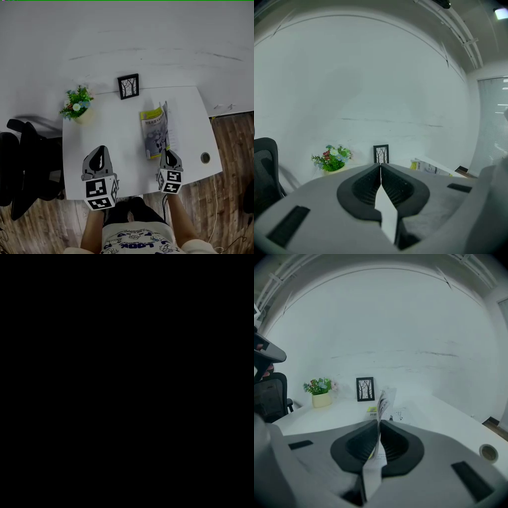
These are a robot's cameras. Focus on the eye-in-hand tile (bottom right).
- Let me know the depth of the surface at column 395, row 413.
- 31 centimeters
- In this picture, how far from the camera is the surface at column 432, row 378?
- 48 centimeters
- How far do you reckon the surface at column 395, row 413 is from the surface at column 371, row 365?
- 33 centimeters
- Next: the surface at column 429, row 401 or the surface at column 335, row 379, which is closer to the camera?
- the surface at column 429, row 401
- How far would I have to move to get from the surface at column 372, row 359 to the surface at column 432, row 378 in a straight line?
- 45 centimeters
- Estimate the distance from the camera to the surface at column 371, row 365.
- 49 centimeters
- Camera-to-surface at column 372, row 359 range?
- 48 centimeters
